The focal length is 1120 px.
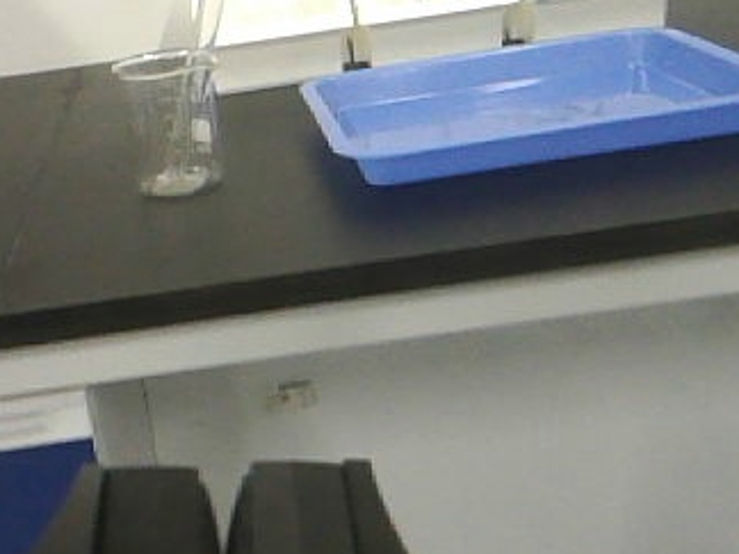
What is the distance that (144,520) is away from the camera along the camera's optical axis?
105mm

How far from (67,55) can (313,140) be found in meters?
0.531

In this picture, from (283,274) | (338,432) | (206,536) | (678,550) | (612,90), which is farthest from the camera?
(678,550)

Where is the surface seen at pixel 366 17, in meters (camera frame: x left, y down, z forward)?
(0.004, -0.247, 1.067)

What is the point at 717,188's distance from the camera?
729 mm

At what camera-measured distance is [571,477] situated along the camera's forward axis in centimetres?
118.9

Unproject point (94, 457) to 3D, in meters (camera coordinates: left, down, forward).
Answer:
(0.179, 0.118, 0.716)

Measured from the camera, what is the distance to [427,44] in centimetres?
110.1

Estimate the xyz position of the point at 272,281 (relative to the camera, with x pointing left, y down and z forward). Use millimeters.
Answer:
(58, 3, 670)

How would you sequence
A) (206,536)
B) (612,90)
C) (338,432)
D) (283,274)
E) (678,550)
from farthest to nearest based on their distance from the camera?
1. (678,550)
2. (338,432)
3. (612,90)
4. (283,274)
5. (206,536)

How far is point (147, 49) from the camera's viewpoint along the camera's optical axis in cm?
132.2

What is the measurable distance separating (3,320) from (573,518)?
73.6cm

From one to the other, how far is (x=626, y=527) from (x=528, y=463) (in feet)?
0.438

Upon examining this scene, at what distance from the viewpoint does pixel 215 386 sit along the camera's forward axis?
109.7 cm

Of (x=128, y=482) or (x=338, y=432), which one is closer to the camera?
(x=128, y=482)

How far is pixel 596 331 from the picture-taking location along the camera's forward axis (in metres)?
1.137

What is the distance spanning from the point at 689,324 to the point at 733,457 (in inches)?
6.35

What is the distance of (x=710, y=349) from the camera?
116.0 cm

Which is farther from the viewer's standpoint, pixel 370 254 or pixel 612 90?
pixel 612 90

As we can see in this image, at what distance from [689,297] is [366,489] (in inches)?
25.43

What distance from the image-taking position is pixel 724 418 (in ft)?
3.905

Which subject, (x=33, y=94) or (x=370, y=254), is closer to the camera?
(x=370, y=254)

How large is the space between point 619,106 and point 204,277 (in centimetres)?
41.9
